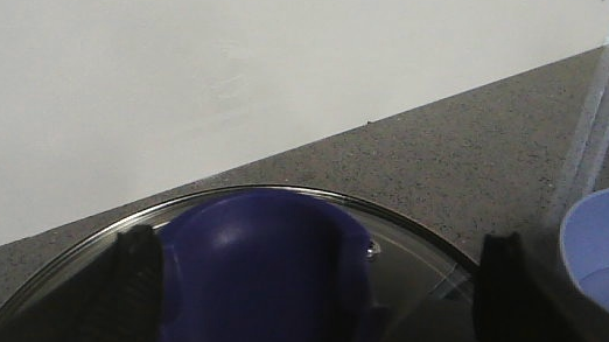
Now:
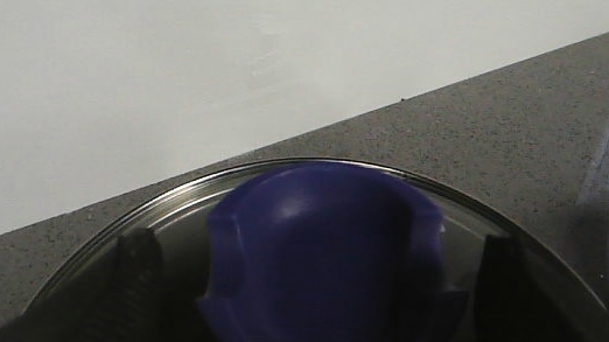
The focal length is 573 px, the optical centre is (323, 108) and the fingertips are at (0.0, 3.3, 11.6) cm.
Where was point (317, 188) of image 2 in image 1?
[254, 215]
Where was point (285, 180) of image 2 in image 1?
[223, 209]
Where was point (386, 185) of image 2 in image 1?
[320, 210]
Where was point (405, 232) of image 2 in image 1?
[335, 255]
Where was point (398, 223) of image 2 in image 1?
[329, 246]
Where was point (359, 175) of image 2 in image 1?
[295, 202]
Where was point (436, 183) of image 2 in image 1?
[382, 204]
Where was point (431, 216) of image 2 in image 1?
[358, 239]
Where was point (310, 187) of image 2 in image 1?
[247, 214]
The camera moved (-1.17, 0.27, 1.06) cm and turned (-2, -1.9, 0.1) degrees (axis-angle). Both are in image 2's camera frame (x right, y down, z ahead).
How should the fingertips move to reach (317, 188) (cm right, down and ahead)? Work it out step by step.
Same point in image 1: (254, 215)
Lens distortion: small
Without the rotation = (254, 215) rotated by (2, 1.9, -0.1) degrees = (274, 194)
Disparity in x = 274 − 317 = -43 px
Pixels from centre = 274 − 323 = -49 px
Depth = (focal length × move right − pixels from centre × move ahead) ÷ disparity = (573 × (-1.17) − (-49) × 1.06) ÷ (-43) = (-670.41 − (-51.94)) ÷ (-43) = -618.47 ÷ (-43) = 14.4 cm
Right of the camera = (x − centre x) × depth ÷ focal length = (317 − 323) × 14.4 ÷ 573 = -0.2 cm
Down from the camera = (y − centre y) × depth ÷ focal length = (188 − 108) × 14.4 ÷ 573 = 2.0 cm
From the fingertips = (right, down, depth) − fingertips = (-0.2, 2.0, 14.4) − (0.0, 3.3, 11.6) = (-0.2, -1.3, 2.8) cm
If I closed now, would that point be between the fingertips? no
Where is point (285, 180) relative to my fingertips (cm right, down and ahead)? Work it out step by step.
Same point in image 1: (223, 209)
Lens distortion: small
Without the rotation = (223, 209) rotated by (2, 1.9, -0.1) degrees = (243, 188)
Disparity in x = 243 − 285 = -42 px
Pixels from centre = 243 − 323 = -80 px
Depth = (focal length × move right − pixels from centre × move ahead) ÷ disparity = (573 × (-1.17) − (-80) × 1.06) ÷ (-42) = (-670.41 − (-84.8)) ÷ (-42) = -585.61 ÷ (-42) = 13.9 cm
Right of the camera = (x − centre x) × depth ÷ focal length = (285 − 323) × 13.9 ÷ 573 = -0.9 cm
Down from the camera = (y − centre y) × depth ÷ focal length = (180 − 108) × 13.9 ÷ 573 = 1.7 cm
From the fingertips = (right, down, depth) − fingertips = (-0.9, 1.7, 13.9) − (0.0, 3.3, 11.6) = (-0.9, -1.6, 2.3) cm
If I closed now, would that point be between the fingertips? no
